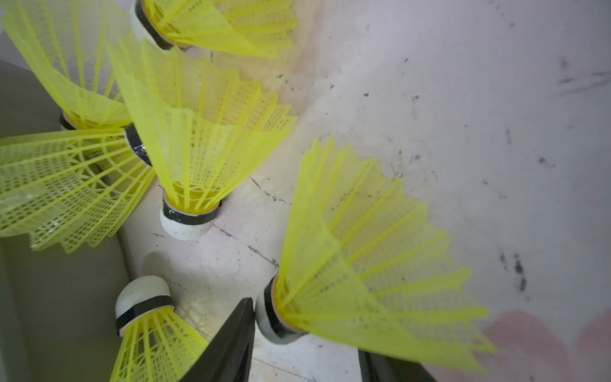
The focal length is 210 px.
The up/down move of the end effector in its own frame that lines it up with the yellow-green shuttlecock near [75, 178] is 4.8 centimetres up.
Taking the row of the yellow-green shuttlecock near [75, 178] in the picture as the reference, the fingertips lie below it.
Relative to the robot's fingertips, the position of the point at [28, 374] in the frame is lower.
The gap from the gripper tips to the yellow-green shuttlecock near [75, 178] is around 11.6 centimetres.
